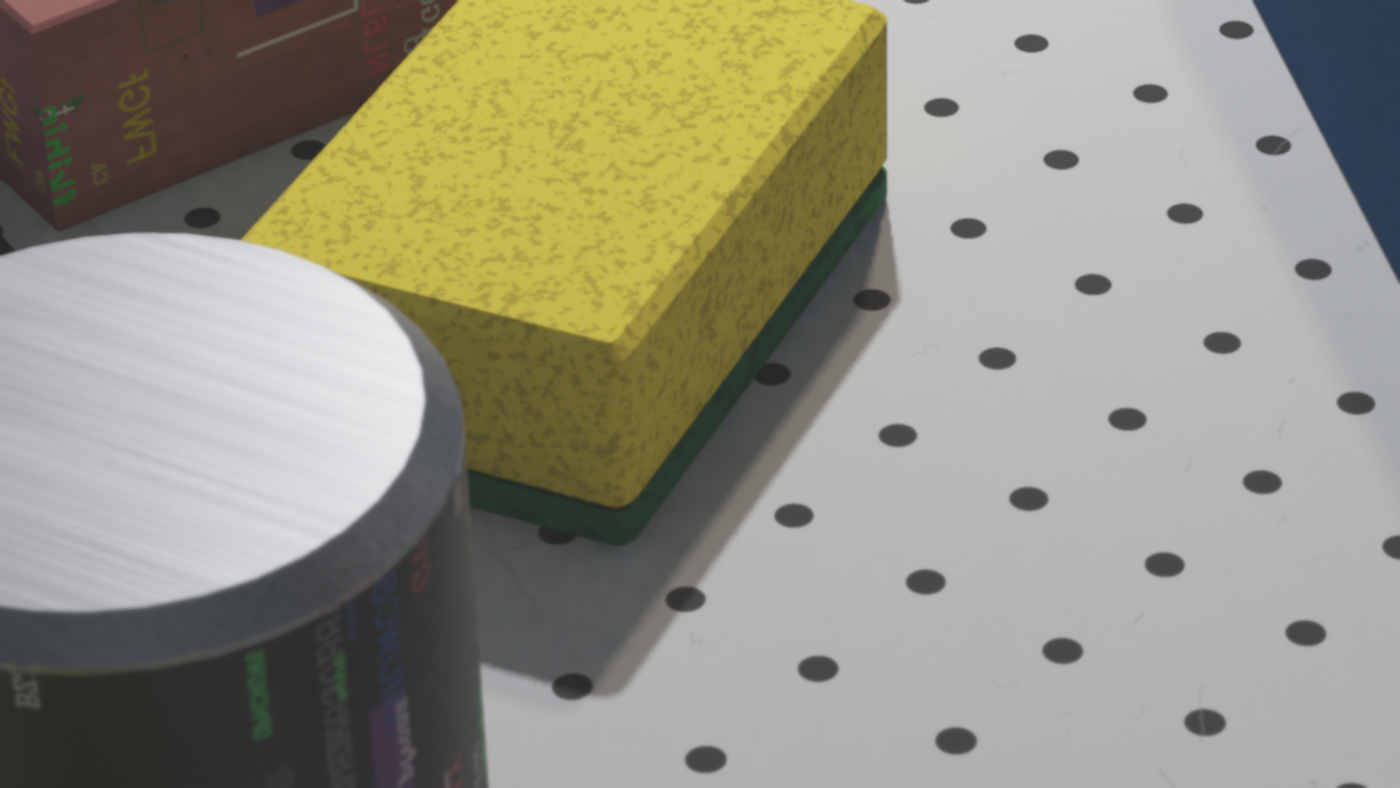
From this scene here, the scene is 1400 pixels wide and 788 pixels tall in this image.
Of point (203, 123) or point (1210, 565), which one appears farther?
point (203, 123)

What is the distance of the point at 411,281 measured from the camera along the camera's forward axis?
649 millimetres

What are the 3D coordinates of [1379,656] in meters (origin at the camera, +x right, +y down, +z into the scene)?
(0.091, 0.035, 0.634)

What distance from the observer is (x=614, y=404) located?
641 millimetres

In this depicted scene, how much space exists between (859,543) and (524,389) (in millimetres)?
52

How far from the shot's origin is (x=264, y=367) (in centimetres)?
50.8

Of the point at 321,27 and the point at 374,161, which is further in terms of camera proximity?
the point at 321,27

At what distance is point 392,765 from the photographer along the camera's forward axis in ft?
1.646

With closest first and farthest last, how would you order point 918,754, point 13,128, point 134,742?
point 134,742 < point 918,754 < point 13,128

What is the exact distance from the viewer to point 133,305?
518mm

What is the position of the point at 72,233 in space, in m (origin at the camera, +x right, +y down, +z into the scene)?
(-0.096, -0.024, 0.720)

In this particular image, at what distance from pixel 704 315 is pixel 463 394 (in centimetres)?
3.6

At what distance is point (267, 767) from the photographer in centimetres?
48.9

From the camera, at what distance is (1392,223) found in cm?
70.1

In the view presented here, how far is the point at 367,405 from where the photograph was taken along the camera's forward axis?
502mm

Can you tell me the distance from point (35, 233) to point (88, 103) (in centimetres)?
2.4

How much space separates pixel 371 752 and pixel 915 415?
0.642ft

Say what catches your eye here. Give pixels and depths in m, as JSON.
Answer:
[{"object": "sponge", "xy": [602, 224], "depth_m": 0.659}]
